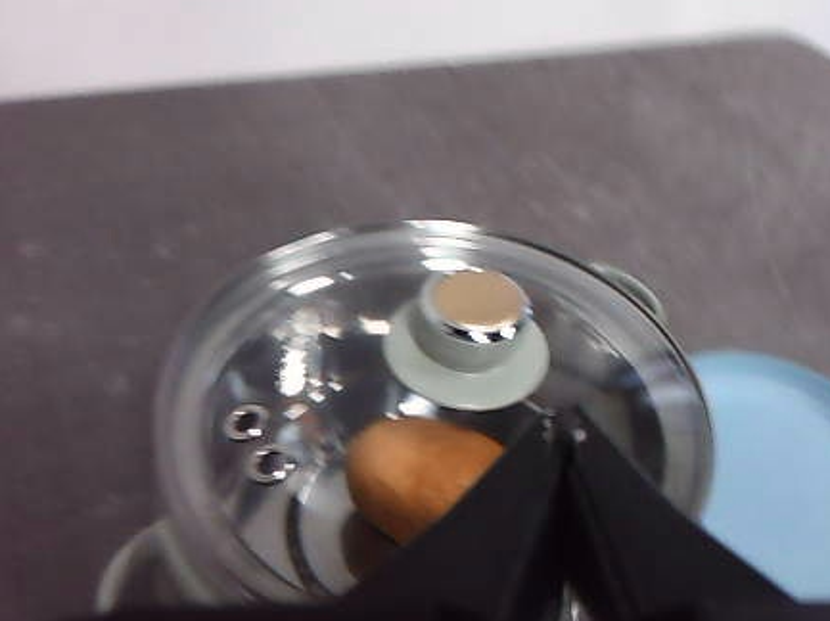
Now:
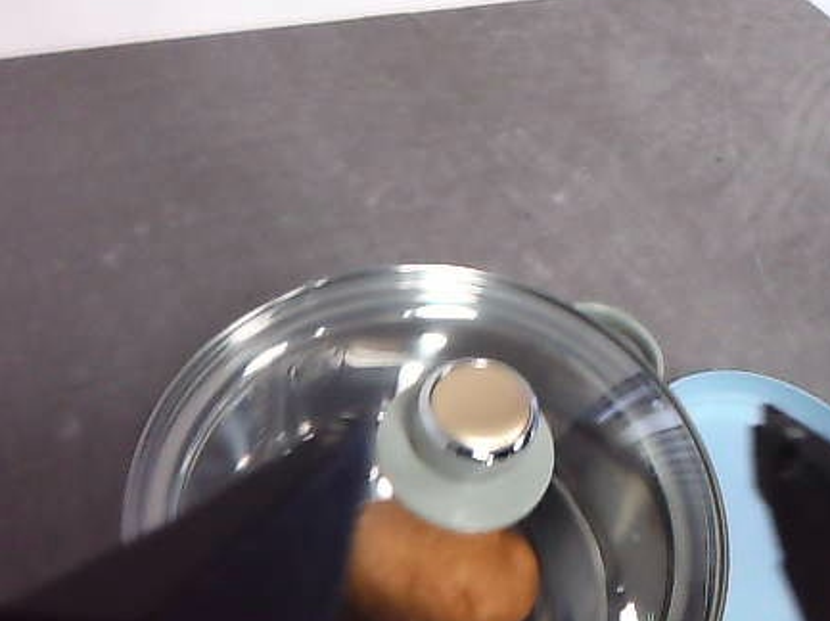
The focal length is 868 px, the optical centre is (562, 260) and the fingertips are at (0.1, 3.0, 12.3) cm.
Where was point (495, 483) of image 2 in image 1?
[488, 373]
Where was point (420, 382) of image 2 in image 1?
[425, 287]
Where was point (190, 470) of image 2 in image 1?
[222, 376]
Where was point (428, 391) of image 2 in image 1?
[431, 289]
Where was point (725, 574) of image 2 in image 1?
[710, 463]
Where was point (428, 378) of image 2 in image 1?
[432, 280]
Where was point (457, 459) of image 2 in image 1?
[454, 340]
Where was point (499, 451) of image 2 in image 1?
[491, 333]
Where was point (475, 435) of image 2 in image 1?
[472, 324]
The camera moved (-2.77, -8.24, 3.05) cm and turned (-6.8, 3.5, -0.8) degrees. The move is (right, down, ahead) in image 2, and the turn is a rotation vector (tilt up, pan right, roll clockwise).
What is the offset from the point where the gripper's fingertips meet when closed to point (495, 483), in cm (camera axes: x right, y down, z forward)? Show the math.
In image 1: (488, 373)
Lens distortion: small
Without the rotation = (488, 373) rotated by (6.8, -3.5, 0.8) degrees = (434, 268)
Parallax in y = 268 - 483 = -215 px
Pixels from centre = 268 - 260 = 8 px
Depth = (focal length * move down - pixels from centre * move ahead) / parallax = (868 * (-8.24) - 8 * 3.05) / (-215) = (-7152.32 - 24.4) / (-215) = -7176.72 / (-215) = 33.4 cm
Right of the camera = (x - centre x) * depth / focal length = (495 - 562) * 33.4 / 868 = -2.6 cm
Down from the camera = (y - centre y) * depth / focal length = (483 - 260) * 33.4 / 868 = 8.6 cm
Offset = (right, down, depth) - fingertips = (-2.6, 8.6, 33.4) - (0.1, 3.0, 12.3) = (-2.7, 5.6, 21.1) cm
Between the fingers? no
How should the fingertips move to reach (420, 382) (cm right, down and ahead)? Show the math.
In image 1: (425, 287)
Lens distortion: small
Without the rotation = (425, 287) rotated by (6.8, -3.5, 0.8) degrees = (370, 181)
Parallax in y = 181 - 382 = -201 px
Pixels from centre = 181 - 260 = -79 px
Depth = (focal length * move down - pixels from centre * move ahead) / parallax = (868 * (-8.24) - (-79) * 3.05) / (-201) = (-7152.32 - (-240.95)) / (-201) = -6911.37 / (-201) = 34.4 cm
Right of the camera = (x - centre x) * depth / focal length = (420 - 562) * 34.4 / 868 = -5.6 cm
Down from the camera = (y - centre y) * depth / focal length = (382 - 260) * 34.4 / 868 = 4.8 cm
Offset = (right, down, depth) - fingertips = (-5.6, 4.8, 34.4) - (0.1, 3.0, 12.3) = (-5.7, 1.8, 22.1) cm
Between the fingers? no
